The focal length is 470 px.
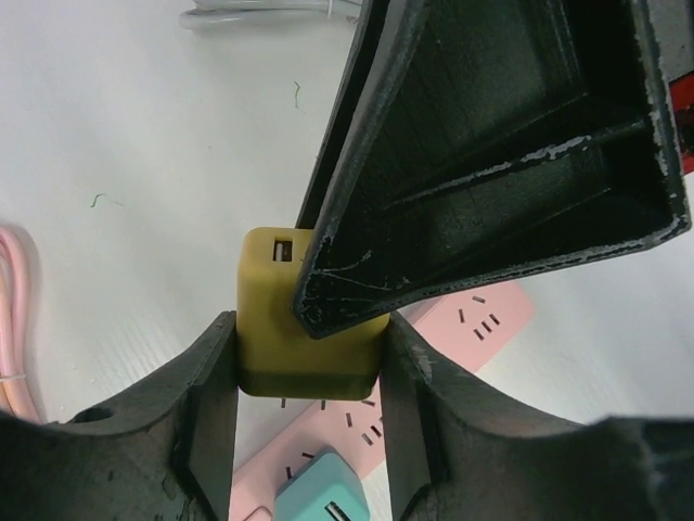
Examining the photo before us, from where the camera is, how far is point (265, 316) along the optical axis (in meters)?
0.116

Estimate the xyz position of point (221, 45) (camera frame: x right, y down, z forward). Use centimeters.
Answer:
(-7.8, -13.3, 28.4)

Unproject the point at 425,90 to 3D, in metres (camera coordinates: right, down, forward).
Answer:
(0.014, -0.030, 0.084)

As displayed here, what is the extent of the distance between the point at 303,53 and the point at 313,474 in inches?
9.51

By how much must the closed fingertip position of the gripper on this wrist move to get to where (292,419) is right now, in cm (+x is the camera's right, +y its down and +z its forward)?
(-2.1, 7.4, 12.4)

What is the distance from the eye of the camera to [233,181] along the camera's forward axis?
278 mm

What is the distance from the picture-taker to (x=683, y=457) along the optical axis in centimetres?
3.4

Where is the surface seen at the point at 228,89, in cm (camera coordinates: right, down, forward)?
(-7.3, -10.4, 28.2)

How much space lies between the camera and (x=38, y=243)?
0.259 meters

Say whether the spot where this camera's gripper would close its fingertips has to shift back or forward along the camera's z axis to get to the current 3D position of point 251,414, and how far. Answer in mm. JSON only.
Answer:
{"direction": "forward", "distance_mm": 120}

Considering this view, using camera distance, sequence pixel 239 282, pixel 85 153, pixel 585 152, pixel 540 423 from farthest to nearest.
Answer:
pixel 85 153, pixel 239 282, pixel 585 152, pixel 540 423

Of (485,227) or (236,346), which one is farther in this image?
(236,346)

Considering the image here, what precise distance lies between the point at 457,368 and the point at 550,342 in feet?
0.750

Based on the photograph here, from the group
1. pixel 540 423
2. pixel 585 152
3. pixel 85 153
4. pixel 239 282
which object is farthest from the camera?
pixel 85 153

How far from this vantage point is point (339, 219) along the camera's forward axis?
0.096 meters

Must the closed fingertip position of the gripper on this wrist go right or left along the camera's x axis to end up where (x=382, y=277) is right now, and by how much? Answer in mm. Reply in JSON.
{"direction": "right", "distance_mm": 19}

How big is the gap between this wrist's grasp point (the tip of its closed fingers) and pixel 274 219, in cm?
14.2

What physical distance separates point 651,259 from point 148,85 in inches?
13.26

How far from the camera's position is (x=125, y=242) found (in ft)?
0.872

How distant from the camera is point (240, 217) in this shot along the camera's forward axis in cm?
27.7

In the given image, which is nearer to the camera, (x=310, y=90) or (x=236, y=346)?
(x=236, y=346)

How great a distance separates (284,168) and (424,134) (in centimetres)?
20.5

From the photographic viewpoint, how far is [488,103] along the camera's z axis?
86mm

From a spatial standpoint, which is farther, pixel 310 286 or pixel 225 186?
pixel 225 186

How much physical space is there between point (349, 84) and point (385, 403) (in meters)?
0.082

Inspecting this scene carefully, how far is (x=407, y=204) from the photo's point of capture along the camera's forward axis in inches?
3.76

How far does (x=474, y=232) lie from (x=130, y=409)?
0.241 ft
